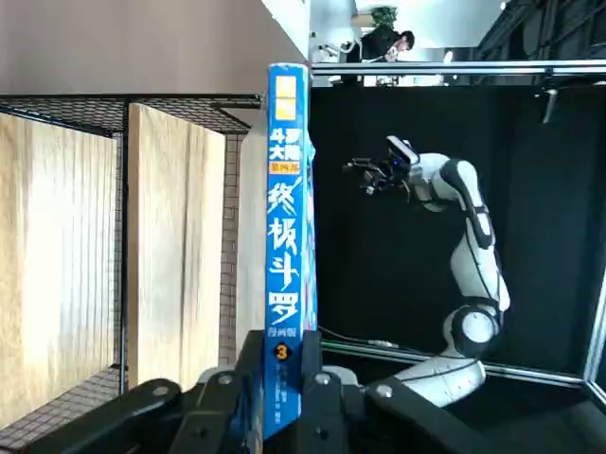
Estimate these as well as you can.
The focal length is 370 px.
Question: Estimate how far from the lens the spot at column 49, row 56 is.
Answer: 14.2 in

Question: Estimate how far from the lens the book at column 289, row 235 is.
Answer: 5.4 in

Question: Estimate how far from the lens the spot at column 577, row 85 is.
Answer: 49.9 in

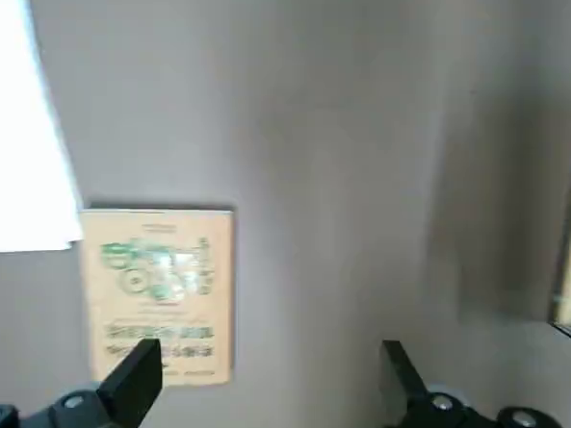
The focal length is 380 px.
Question: Estimate how far from the lens the tan-brown book at column 158, row 296 is.
Answer: 18.0 in

Question: Estimate how far from the lens the spot at column 227, row 145 is.
Answer: 17.2 in

Question: Estimate how far from the lens the spot at column 494, row 20 is.
Answer: 17.0 in

